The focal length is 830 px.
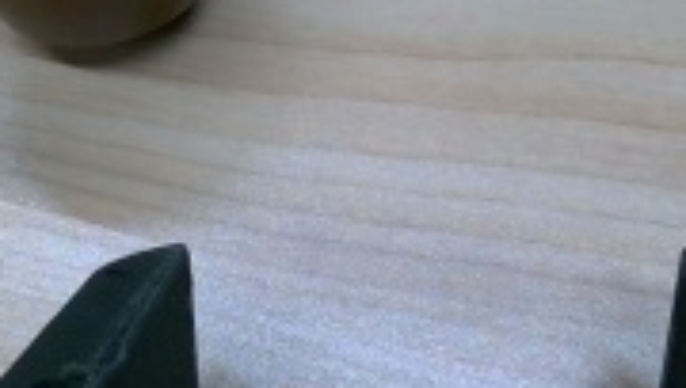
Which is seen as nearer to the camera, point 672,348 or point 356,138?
point 672,348

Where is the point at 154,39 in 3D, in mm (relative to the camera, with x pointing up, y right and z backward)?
(25, -31, -142)

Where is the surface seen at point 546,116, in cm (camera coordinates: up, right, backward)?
(1.2, 3.2, -13.2)

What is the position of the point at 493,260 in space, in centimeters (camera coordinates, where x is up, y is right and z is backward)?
(-1.0, 2.2, -11.8)

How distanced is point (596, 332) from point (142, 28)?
8.2 cm

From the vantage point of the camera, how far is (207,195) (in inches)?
4.90

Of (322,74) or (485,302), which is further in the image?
(322,74)

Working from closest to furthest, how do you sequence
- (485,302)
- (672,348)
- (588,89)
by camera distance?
(672,348)
(485,302)
(588,89)

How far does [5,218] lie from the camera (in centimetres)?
12.3

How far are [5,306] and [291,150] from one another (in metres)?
0.047

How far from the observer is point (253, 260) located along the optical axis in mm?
118

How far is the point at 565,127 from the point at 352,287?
0.044 m

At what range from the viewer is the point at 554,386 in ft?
0.350

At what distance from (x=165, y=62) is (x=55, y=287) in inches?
1.71

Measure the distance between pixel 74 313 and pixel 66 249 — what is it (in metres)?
0.045

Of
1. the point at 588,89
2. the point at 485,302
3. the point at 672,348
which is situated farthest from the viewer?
the point at 588,89

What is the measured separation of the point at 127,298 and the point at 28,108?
6.5cm

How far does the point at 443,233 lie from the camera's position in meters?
0.120

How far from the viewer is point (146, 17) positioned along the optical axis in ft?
0.427

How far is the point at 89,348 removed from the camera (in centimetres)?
7.1

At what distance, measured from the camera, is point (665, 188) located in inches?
4.91

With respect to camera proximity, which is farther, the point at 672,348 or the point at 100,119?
the point at 100,119

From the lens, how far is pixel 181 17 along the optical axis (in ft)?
0.479
